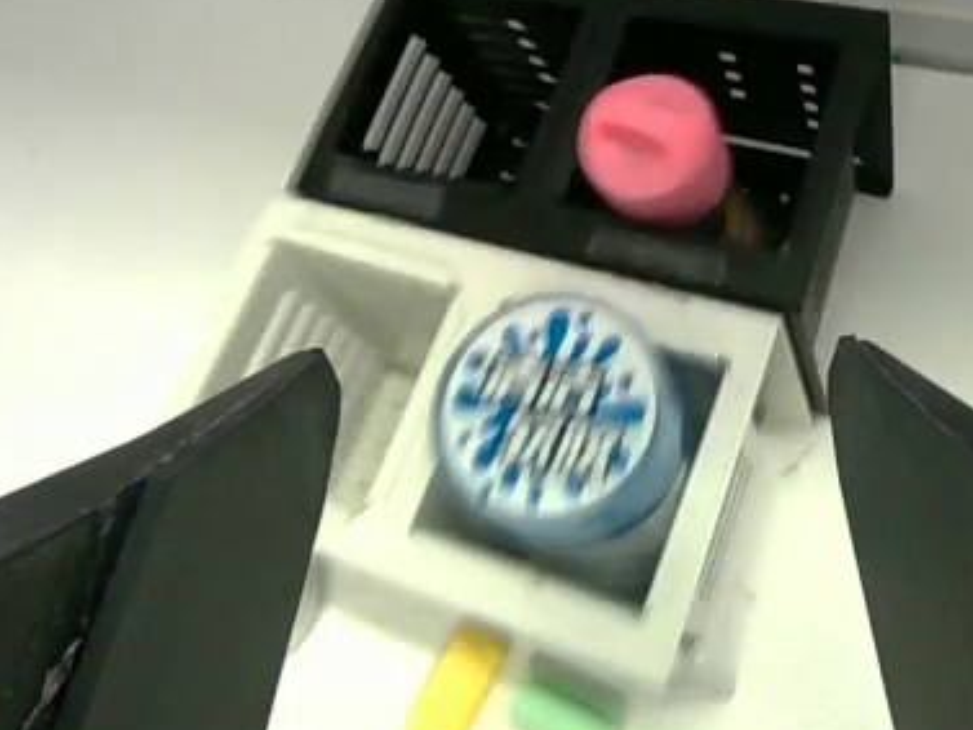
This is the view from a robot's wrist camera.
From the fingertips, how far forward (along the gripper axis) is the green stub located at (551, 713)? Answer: 2.4 cm
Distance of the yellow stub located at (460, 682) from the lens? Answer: 38.7 cm
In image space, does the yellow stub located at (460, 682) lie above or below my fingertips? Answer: below
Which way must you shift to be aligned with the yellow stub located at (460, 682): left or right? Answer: left
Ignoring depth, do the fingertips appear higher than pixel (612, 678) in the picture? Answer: yes
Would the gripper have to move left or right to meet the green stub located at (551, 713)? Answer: left
